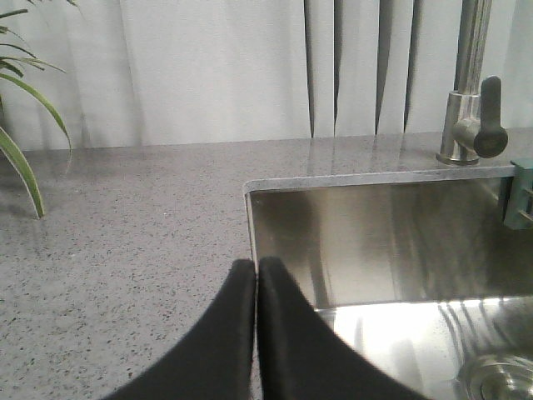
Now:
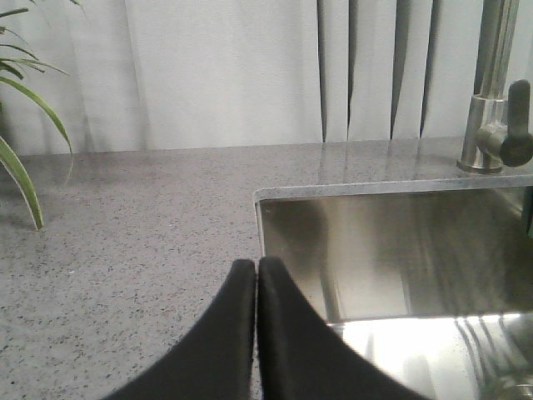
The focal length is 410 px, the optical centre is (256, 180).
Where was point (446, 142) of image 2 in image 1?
[429, 137]
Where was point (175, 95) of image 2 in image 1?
[169, 92]
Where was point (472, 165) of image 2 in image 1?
[450, 157]
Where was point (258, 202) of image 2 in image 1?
[248, 193]
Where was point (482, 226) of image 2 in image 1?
[460, 215]
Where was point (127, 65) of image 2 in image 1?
[122, 64]
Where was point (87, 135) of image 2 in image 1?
[84, 131]
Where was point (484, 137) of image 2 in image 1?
[460, 131]
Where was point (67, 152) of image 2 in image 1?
[66, 147]
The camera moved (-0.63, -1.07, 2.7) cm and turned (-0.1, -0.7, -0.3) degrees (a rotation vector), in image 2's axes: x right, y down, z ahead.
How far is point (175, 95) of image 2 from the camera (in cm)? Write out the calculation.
Same point in image 1: (169, 92)
Lens distortion: small
With the camera's turn undone = (169, 92) rotated by (0.1, 0.7, 0.3) degrees = (175, 91)
Parallax in y = 91 - 95 = -4 px, too small to triangulate
Depth ~ 61.5 cm
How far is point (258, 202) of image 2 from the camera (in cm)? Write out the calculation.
Same point in image 1: (248, 193)
Lens distortion: small
With the camera's turn undone = (248, 193) rotated by (0.1, 0.7, 0.3) degrees = (253, 192)
Parallax in y = 192 - 202 = -10 px
Pixels from centre = 192 - 180 = 12 px
Depth = (focal length * move down - pixels from centre * move ahead) / parallax = (410 * (-1.07) - 12 * 2.7) / (-10) = (-438.7 - 32.4) / (-10) = -471.1 / (-10) = 47.1 cm
